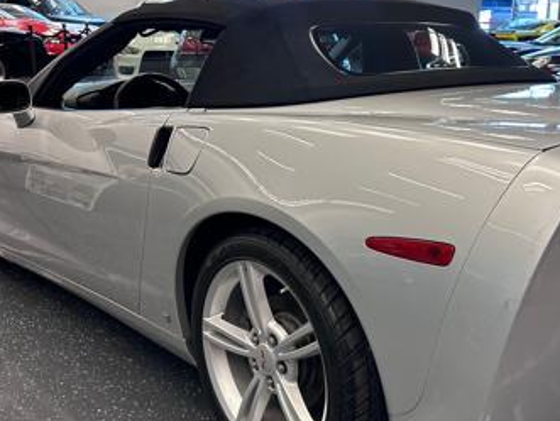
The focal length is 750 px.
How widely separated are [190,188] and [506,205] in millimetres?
909

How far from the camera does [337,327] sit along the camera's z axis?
62.6 inches

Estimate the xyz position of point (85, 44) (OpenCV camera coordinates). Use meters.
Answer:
(-0.65, -0.56, 2.66)

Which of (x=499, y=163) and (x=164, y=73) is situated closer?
(x=499, y=163)

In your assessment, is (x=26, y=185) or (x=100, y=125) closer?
(x=100, y=125)

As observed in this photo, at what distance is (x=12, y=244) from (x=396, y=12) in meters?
1.70

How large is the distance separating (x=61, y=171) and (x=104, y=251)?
331 mm

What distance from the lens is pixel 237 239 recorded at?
1.83 meters

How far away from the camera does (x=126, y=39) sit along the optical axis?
103 inches

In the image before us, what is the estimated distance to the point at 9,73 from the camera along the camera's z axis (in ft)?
36.5

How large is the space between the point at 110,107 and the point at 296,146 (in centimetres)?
125

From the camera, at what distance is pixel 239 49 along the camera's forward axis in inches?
83.0

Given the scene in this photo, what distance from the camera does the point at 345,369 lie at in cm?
159

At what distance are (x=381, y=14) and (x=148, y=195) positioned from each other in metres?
1.02

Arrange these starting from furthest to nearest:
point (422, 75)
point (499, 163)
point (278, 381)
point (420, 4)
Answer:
point (420, 4), point (422, 75), point (278, 381), point (499, 163)

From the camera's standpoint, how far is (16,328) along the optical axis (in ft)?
9.96

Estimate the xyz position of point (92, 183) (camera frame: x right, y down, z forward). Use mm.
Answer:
(-565, -79, 2378)

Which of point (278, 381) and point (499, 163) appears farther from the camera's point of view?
point (278, 381)

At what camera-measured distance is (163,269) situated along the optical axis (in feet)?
6.99

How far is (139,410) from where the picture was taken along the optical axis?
7.77 ft

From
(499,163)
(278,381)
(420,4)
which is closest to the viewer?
(499,163)

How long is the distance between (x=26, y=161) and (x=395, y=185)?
1705 mm

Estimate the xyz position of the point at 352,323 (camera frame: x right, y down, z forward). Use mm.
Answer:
(157, 244, 1589)
